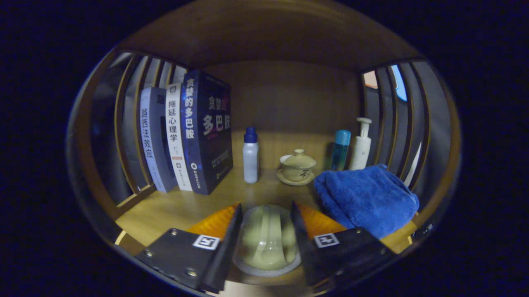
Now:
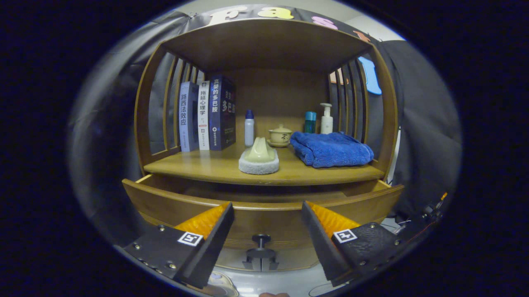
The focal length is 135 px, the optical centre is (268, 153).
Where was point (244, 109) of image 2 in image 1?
[243, 122]
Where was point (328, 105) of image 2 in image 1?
[366, 121]
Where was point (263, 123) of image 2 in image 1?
[273, 143]
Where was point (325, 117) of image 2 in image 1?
[362, 138]
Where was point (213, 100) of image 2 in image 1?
[187, 117]
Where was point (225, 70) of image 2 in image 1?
[215, 63]
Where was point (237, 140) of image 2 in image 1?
[235, 165]
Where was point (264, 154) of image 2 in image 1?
[277, 259]
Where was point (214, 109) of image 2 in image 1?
[189, 134]
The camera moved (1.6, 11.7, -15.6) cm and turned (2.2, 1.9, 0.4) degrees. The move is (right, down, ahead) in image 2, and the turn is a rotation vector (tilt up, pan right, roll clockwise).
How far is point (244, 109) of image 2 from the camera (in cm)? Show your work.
In image 1: (243, 122)
Lens distortion: too large to triangulate
Estimated depth ≈ 50.6 cm
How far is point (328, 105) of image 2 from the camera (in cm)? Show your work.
In image 1: (366, 121)
Lens distortion: too large to triangulate
Estimated depth ≈ 42.1 cm
